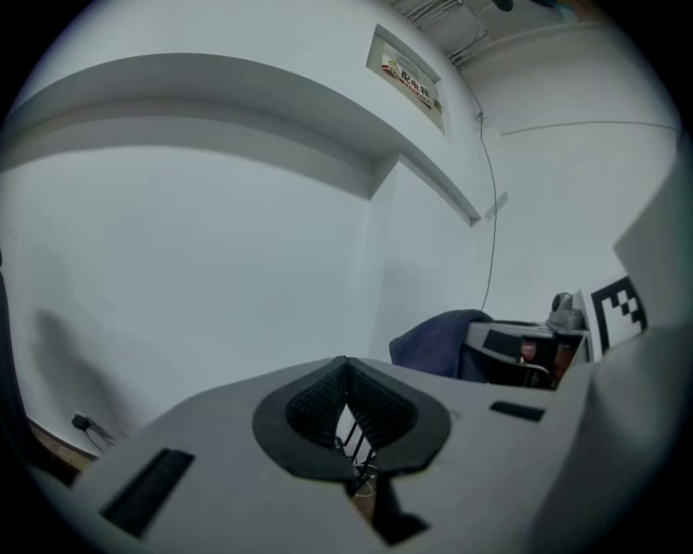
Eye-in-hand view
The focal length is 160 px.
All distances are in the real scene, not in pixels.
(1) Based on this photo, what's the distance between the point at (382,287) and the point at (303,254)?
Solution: 24.2cm
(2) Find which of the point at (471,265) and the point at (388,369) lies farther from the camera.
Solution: the point at (471,265)
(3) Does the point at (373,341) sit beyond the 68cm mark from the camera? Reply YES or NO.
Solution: NO
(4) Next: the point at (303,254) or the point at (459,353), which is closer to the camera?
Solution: the point at (459,353)
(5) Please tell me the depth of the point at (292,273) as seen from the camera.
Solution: 43.7cm
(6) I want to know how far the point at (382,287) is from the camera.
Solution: 46.3cm
